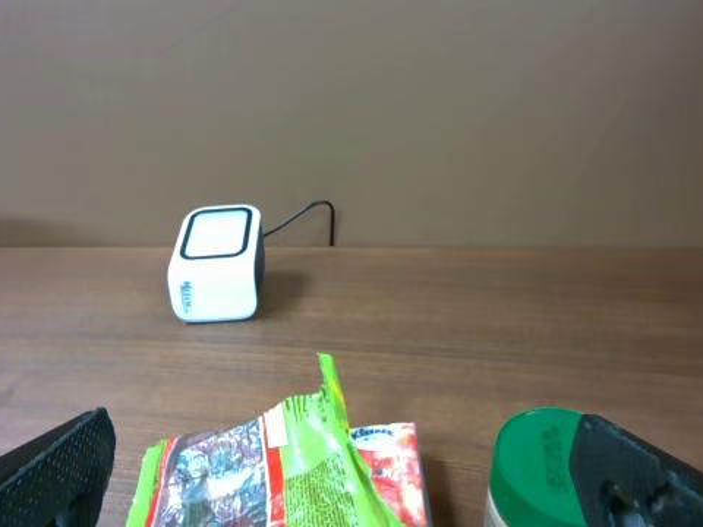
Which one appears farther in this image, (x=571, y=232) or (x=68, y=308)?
(x=571, y=232)

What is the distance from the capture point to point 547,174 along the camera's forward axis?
566 mm

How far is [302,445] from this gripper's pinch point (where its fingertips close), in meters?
0.199

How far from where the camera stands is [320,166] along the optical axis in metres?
0.600

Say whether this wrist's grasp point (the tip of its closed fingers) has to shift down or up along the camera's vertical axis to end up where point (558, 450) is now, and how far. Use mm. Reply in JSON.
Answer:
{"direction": "down", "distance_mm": 49}

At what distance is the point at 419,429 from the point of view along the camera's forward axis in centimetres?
34.3

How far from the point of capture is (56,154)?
2.117 feet

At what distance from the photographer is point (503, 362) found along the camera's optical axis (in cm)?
40.4

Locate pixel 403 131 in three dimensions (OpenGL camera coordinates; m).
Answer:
(0.061, 0.157, -0.564)

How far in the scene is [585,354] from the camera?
40.8cm

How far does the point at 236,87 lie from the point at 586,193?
438 millimetres

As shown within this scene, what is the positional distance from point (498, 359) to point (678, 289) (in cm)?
23.5

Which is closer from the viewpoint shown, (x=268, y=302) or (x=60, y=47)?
(x=268, y=302)

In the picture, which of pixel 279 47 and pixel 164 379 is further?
pixel 279 47

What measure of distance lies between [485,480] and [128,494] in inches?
9.10

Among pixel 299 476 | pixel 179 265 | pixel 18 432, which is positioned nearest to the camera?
pixel 299 476

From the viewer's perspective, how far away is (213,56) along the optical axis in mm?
554

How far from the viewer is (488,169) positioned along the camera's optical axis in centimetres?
57.2

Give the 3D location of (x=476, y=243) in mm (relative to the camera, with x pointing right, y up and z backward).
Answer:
(162, 26, -621)

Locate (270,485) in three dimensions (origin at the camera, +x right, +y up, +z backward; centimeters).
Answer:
(-4.6, -12.5, -26.6)

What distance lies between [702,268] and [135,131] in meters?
0.701

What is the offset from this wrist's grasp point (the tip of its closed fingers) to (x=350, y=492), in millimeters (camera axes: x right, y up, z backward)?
(2, -85, -152)

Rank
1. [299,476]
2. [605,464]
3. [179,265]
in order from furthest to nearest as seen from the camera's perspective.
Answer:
[179,265] → [299,476] → [605,464]

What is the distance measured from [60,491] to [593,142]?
59.2cm

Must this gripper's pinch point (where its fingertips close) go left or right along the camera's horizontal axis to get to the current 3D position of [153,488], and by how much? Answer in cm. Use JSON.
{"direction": "left", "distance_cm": 11.9}

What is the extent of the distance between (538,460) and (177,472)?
20.4 cm

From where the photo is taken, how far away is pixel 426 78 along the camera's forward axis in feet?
1.748
